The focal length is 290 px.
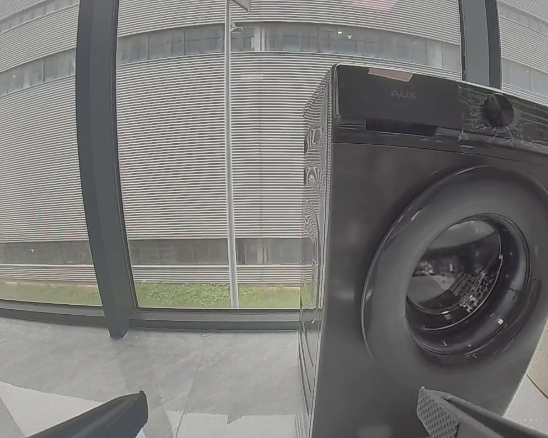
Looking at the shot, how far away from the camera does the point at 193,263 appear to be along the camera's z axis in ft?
3.908

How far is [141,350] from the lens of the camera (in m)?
0.999

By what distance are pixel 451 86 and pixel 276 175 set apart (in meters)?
0.757

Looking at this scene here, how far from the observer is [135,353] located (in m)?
0.973

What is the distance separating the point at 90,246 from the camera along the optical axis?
987 millimetres

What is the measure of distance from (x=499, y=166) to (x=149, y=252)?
4.009ft

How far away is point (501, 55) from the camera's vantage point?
865 millimetres

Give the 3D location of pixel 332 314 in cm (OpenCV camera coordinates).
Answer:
(10.6, 17.0, 49.3)

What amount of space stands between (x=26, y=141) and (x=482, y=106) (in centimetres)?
158.0

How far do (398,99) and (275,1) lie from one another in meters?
0.874

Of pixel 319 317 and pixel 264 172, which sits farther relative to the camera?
pixel 264 172

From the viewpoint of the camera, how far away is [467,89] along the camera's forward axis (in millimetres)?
416

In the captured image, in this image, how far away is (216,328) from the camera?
3.803 ft

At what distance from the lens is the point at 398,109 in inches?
16.25

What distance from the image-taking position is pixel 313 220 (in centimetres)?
59.9

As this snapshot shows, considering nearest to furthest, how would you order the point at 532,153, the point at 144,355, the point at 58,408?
1. the point at 532,153
2. the point at 58,408
3. the point at 144,355

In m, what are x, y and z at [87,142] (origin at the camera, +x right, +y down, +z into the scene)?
(-0.660, -0.284, 0.913)

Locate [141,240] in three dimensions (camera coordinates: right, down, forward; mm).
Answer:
(-566, 82, 1162)

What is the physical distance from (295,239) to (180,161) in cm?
55.3

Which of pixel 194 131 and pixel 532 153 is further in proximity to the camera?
pixel 194 131

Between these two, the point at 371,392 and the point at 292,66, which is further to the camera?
the point at 292,66

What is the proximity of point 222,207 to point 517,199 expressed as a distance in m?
0.961

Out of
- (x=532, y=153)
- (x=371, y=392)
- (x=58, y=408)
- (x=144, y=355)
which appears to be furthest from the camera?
(x=144, y=355)
